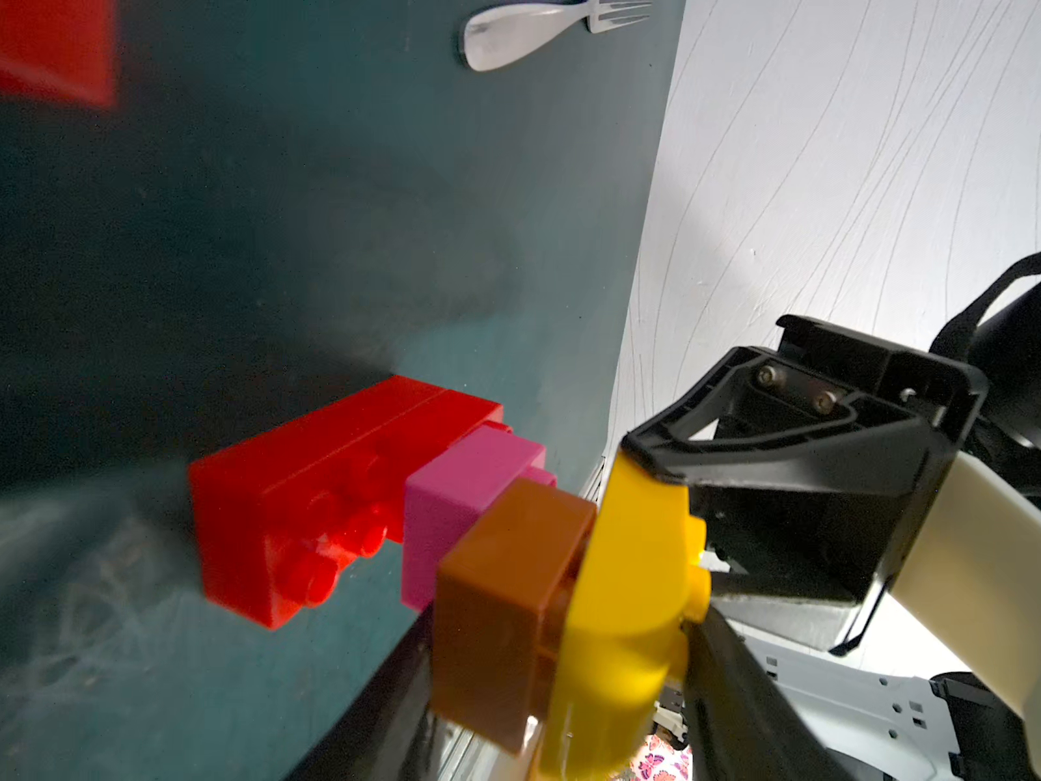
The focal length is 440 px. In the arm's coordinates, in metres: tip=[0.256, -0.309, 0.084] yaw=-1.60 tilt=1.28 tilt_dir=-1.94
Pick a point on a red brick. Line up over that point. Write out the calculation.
Red brick: pixel (305, 507)
Where the gripper would land: (416, 567)
Error right in the picture ≈ -0.003 m
Error up in the picture ≈ 0.020 m
Picture right, in the arm's axes = (cos(yaw), sin(yaw)) = (cos(-1.60), sin(-1.60)) = (-0.029, -1.000)
Picture up, in the arm's axes = (-sin(yaw), cos(yaw)) = (1.000, -0.029)
Move = error right × picture right + error up × picture up = -0.003 × (-0.029, -1.000) + 0.020 × (1.000, -0.029) = (0.020, 0.002) m
Goal = tip + move = (0.256, -0.309) + (0.020, 0.002) = (0.276, -0.307) m
Distance to move = √(0.020² + 0.002²) = 0.02010 m
Lined up already (within 0.02 m)? 0.02010 ≥ 0.02, so no
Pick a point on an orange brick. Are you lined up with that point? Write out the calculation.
Orange brick: pixel (509, 595)
Where the gripper would land: (416, 567)
Error right in the picture ≈ -0.008 m (as if seen from straight overhead; perspective puts the point's pixel right of the landing spot)
Error up in the picture ≈ 0.030 m (as if seen from straight overhead; perspective puts the point's pixel below the landing spot)
Picture right, in the arm's axes = (cos(yaw), sin(yaw)) = (cos(-1.60), sin(-1.60)) = (-0.029, -1.000)
Picture up, in the arm's axes = (-sin(yaw), cos(yaw)) = (1.000, -0.029)
Move = error right × picture right + error up × picture up = -0.008 × (-0.029, -1.000) + 0.030 × (1.000, -0.029) = (0.030, 0.007) m
Goal = tip + move = (0.256, -0.309) + (0.030, 0.007) = (0.286, -0.302) m
Distance to move = √(0.030² + 0.007²) = 0.031 m
Lined up (within 0.02 m)? 0.031 ≥ 0.02, so no
